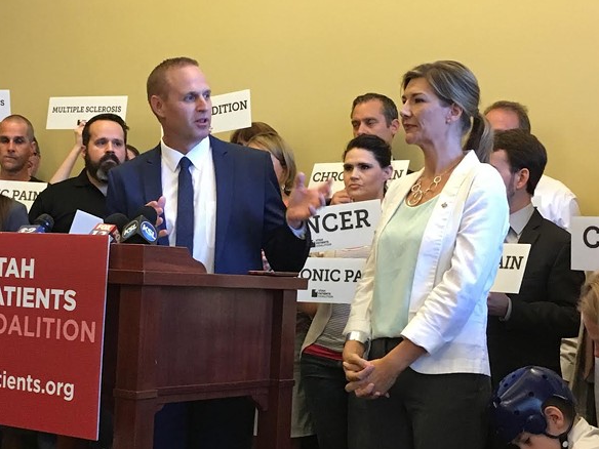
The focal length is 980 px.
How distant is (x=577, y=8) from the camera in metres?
3.95

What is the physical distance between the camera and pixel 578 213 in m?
3.83

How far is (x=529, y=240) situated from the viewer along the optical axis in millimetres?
3040

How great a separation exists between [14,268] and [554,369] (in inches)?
70.8

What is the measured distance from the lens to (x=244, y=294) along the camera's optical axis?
200 centimetres

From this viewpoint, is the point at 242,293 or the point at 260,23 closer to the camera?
the point at 242,293

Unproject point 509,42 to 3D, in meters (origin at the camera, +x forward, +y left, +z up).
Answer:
(4.09, -0.85, 0.74)

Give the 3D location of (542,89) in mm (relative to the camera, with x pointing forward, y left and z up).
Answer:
(4002, -961, 534)

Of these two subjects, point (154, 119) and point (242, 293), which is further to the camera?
point (154, 119)

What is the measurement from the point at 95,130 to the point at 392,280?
6.77 feet

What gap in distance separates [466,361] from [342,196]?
4.51 feet

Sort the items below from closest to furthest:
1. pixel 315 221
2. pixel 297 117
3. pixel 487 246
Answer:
pixel 487 246 → pixel 315 221 → pixel 297 117

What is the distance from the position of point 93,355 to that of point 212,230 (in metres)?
0.95

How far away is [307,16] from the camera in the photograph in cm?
469

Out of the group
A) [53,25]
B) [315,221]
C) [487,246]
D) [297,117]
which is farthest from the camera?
[53,25]

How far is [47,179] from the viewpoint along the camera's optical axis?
18.4 ft

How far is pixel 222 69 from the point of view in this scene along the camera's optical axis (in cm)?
495

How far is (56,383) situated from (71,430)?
0.09 m

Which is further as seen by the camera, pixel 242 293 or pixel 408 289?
pixel 408 289

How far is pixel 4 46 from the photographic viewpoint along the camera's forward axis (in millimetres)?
5796

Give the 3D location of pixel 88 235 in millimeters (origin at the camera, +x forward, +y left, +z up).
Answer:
(1766, 382, -19)

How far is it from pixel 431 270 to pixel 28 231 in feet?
3.15

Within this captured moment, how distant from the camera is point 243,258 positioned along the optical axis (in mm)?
2633
